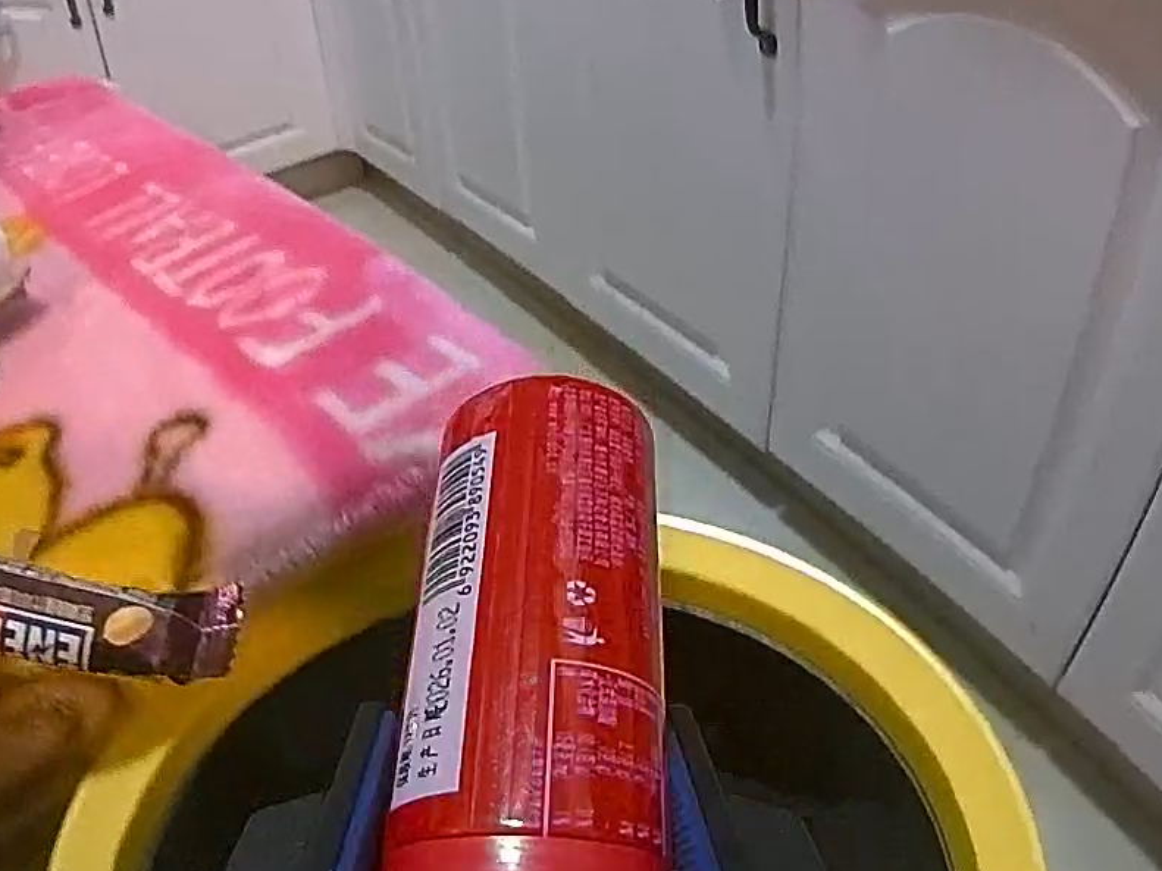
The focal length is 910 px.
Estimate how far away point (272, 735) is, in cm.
28.9
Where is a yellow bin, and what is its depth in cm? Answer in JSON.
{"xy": [732, 585], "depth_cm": 27.9}
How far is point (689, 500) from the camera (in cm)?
101.1
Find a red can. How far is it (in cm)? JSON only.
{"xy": [528, 843], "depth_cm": 8.9}
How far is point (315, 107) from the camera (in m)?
1.627
